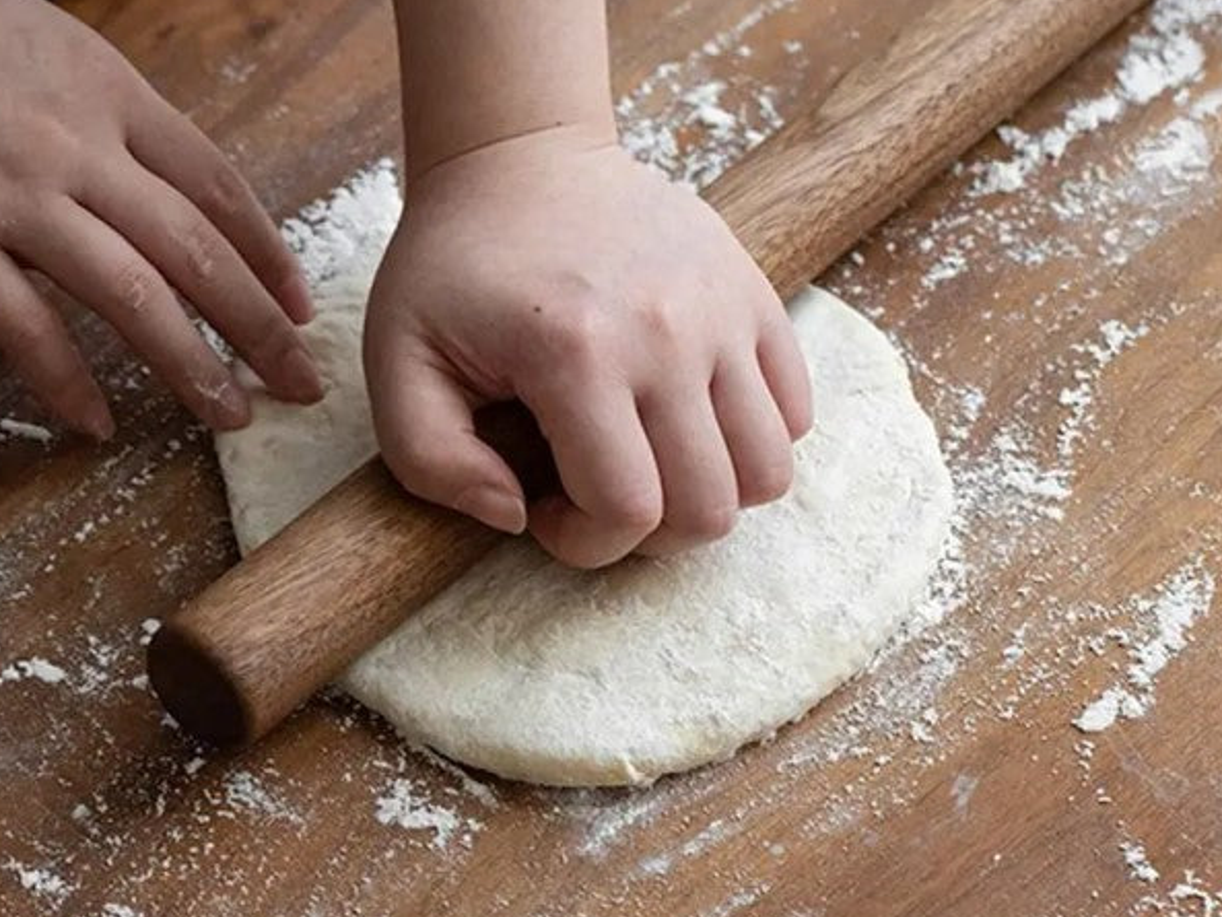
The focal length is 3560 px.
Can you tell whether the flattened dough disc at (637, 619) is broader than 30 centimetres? No.
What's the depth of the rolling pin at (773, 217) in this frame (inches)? 35.0
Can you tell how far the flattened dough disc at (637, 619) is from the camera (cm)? 85.0
